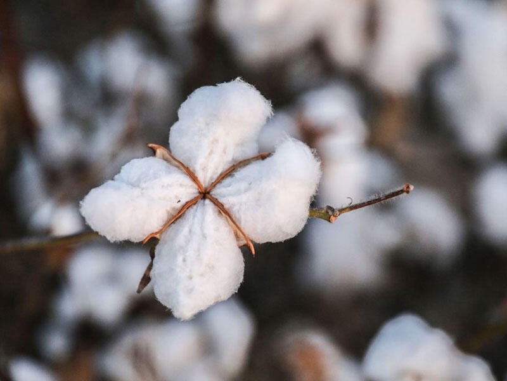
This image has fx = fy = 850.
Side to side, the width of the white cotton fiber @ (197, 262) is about 3.0 cm.
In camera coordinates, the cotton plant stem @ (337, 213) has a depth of 29.1 cm.
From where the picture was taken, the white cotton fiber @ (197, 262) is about 29.1 cm away.
